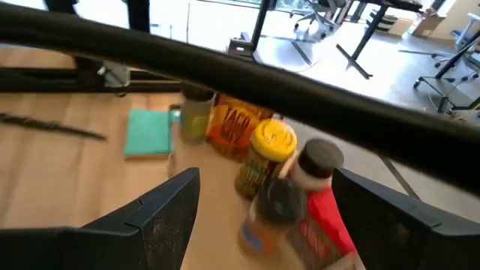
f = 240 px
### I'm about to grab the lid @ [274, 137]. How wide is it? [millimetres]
47

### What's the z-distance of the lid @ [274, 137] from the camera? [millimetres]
260

